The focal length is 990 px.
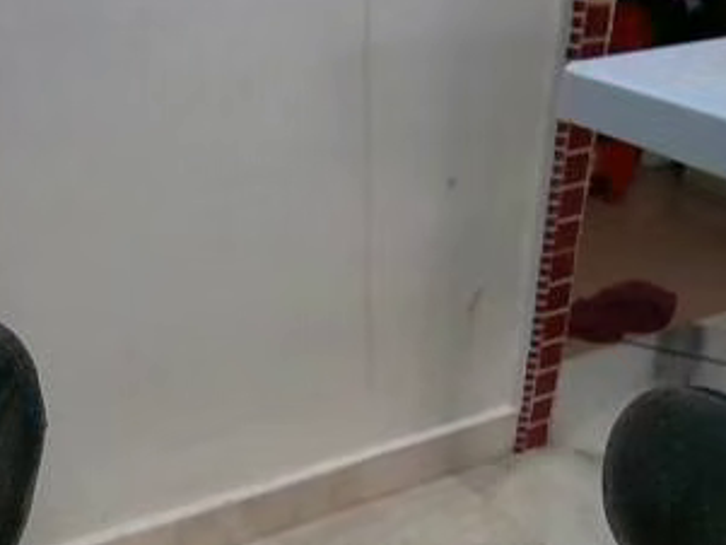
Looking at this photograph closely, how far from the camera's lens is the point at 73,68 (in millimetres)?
1004

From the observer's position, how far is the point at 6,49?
0.96 metres

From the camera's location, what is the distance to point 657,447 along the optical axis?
101 mm

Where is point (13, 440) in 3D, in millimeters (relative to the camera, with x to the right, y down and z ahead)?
(-33, 16, 90)

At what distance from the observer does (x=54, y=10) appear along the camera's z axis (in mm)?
974

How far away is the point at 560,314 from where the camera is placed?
1.50 m

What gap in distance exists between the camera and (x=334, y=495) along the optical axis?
1398mm

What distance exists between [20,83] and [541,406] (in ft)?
3.08

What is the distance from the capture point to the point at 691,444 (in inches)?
3.75

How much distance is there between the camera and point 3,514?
8.8 cm

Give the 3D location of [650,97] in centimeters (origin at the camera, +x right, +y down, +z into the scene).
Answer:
(21.9, -13.3, 79.0)

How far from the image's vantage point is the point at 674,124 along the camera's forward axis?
0.77 m

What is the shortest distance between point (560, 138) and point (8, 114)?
0.74 meters

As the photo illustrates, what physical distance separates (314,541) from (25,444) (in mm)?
1313

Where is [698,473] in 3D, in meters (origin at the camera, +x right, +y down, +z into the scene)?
(0.031, 0.019, 0.093)
